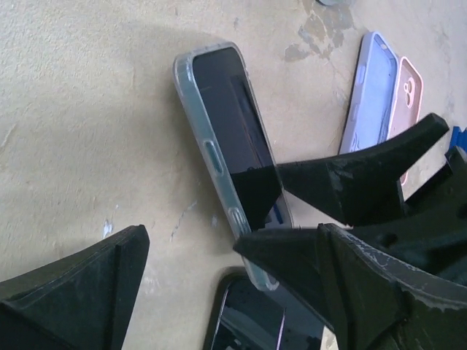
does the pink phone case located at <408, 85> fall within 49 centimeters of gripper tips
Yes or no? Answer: Yes.
